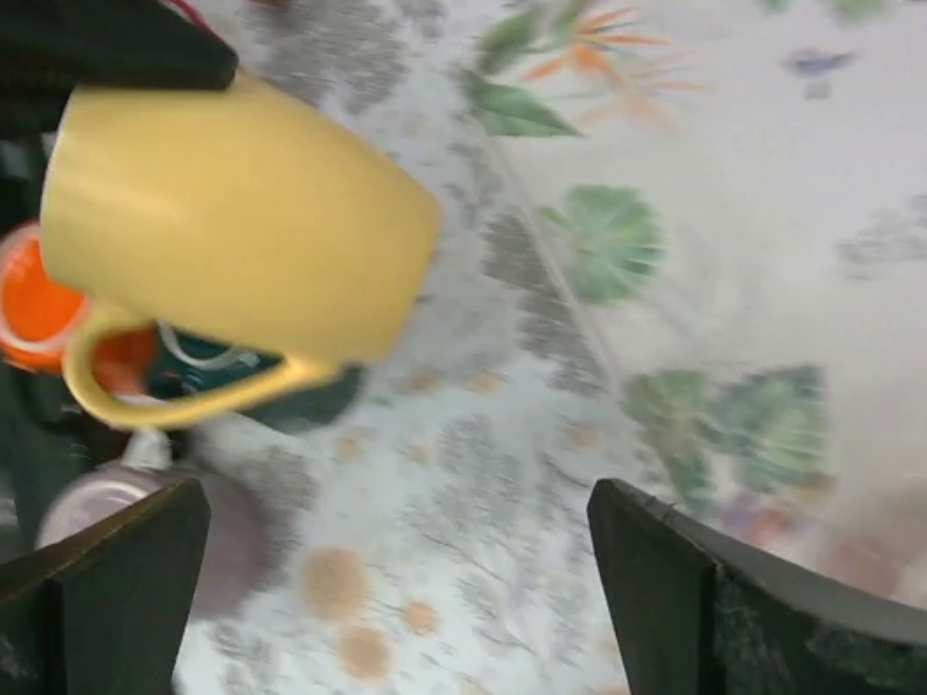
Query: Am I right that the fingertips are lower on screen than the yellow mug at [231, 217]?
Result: yep
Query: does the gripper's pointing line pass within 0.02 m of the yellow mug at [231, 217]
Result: nope
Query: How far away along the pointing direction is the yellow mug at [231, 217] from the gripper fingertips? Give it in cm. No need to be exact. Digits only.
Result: 7
